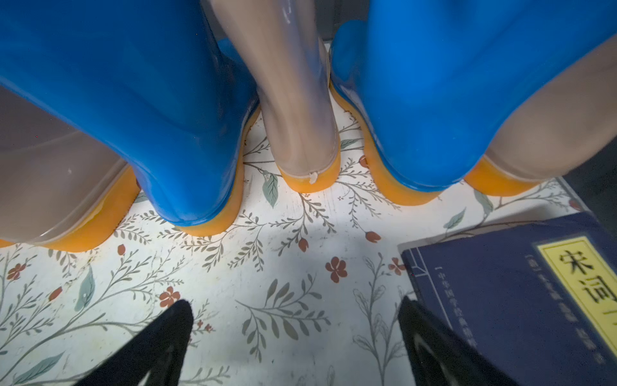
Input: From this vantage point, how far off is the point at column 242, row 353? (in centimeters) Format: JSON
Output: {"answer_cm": 14}
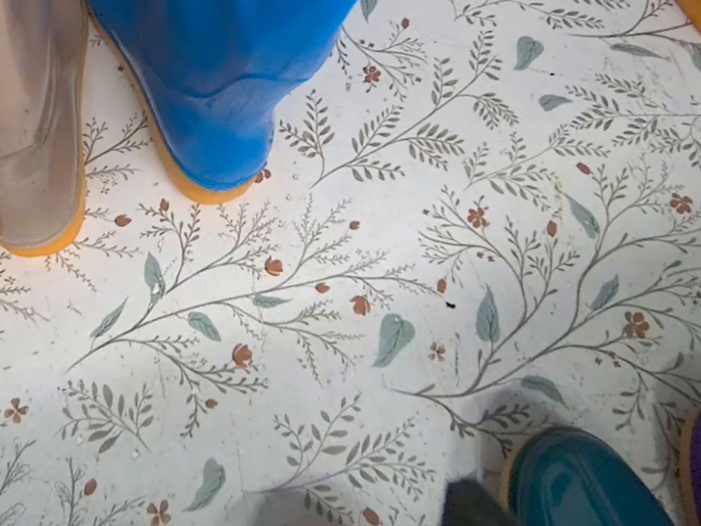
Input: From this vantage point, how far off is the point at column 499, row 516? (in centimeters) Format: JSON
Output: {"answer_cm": 10}
